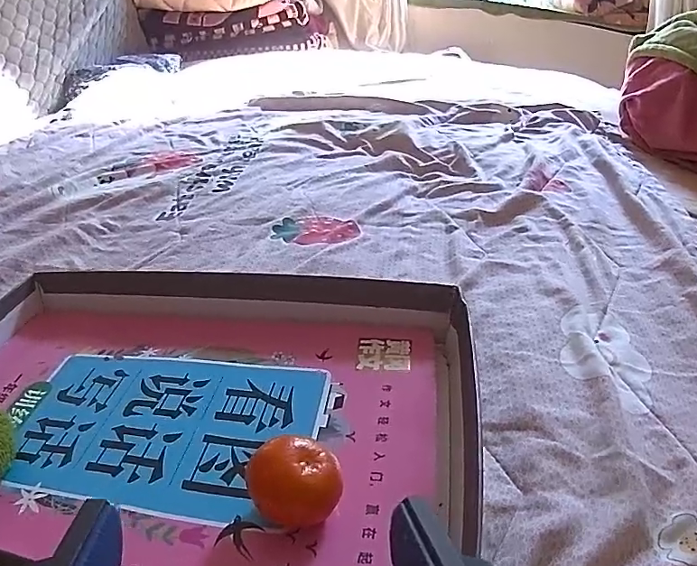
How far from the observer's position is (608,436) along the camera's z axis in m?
0.255

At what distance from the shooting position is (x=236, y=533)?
203 millimetres

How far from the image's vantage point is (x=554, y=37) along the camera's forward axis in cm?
253.8

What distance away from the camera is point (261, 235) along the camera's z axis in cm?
47.2

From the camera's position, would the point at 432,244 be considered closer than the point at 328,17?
Yes

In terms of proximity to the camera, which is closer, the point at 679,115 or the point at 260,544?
the point at 260,544

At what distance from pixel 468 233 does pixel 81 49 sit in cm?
133.1

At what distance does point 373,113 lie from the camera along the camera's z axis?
841 mm

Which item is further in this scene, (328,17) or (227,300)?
(328,17)

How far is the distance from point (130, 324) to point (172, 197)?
23.2 centimetres

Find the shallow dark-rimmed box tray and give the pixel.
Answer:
[463,420]

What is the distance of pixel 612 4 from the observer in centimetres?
239.2

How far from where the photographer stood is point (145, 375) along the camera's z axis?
29.8 centimetres

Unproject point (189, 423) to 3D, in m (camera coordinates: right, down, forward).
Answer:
(-0.079, 0.070, 0.263)

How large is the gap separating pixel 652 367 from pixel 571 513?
0.152 m

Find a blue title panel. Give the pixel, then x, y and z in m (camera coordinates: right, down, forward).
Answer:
(193, 411), at (-0.079, 0.065, 0.271)

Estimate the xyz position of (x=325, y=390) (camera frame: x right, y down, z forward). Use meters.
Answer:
(-0.012, 0.057, 0.289)

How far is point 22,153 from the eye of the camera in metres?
0.707

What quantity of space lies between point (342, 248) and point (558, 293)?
17.4cm
